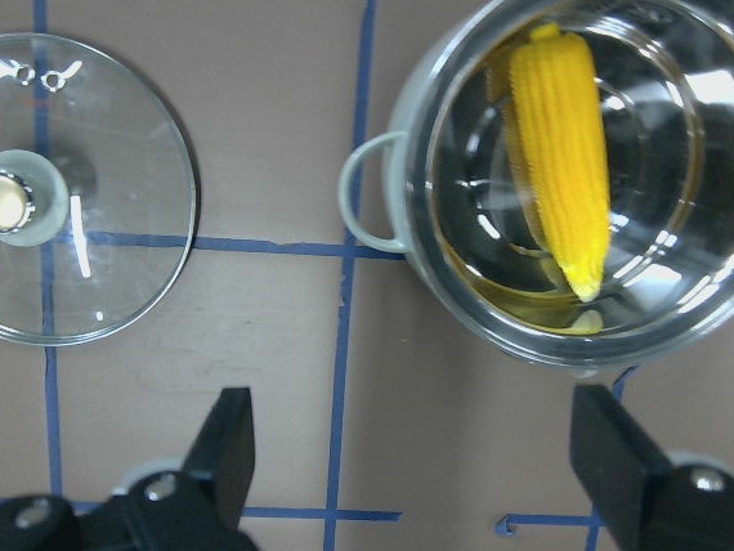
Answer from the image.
The corn located at (563,174) is how far from the camera? Roughly is fine. Reply in plain English. Answer: Somewhere near 38 centimeters.
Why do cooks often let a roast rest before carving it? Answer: To help it keep its juices
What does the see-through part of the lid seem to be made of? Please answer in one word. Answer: Glass
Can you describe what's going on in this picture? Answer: A shiny metal pot with a pale handle sits on a grey-brown surface marked with a grid of blue lines, and a yellow toy-like ear of corn is inside it. A clear, round lid lies off to the left. Two dark gripper fingers reach in from the bottom corners.
